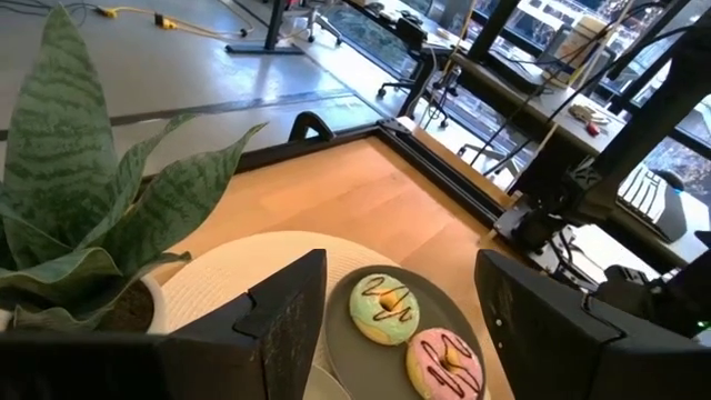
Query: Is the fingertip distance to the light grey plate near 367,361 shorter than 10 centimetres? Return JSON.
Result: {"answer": false}
